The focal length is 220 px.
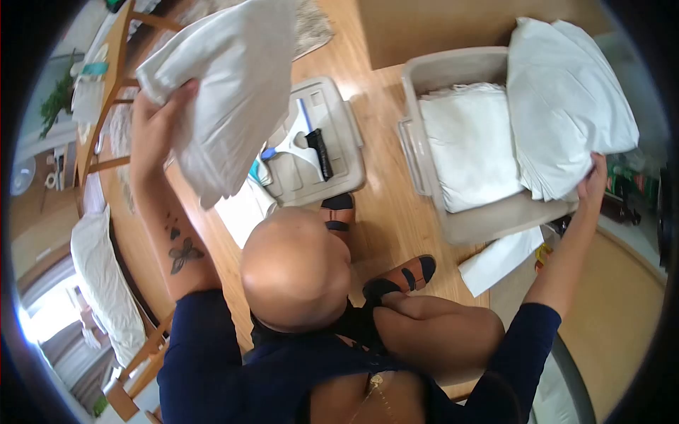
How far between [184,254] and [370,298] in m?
0.487

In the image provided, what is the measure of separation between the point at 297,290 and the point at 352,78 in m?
0.532

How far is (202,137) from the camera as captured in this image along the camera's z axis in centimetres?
20.1

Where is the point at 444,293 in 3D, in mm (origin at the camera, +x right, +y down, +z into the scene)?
(346, 254, 639)

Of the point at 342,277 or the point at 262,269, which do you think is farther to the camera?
the point at 342,277

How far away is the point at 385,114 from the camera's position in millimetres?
510

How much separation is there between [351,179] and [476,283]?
502 millimetres

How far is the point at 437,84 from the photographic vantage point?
1.436 feet

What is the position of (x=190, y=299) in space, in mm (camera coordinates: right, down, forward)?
(-216, 117, 240)

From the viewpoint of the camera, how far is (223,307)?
0.904ft

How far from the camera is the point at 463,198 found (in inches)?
15.51

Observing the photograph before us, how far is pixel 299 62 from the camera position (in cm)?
48.9

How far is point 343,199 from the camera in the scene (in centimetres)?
58.5

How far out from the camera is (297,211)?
0.797 feet

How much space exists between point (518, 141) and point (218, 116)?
0.519 metres

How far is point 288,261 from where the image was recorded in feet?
0.671

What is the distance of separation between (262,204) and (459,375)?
592 millimetres

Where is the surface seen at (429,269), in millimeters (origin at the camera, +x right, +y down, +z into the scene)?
(257, 154, 589)

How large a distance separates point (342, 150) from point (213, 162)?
348 mm
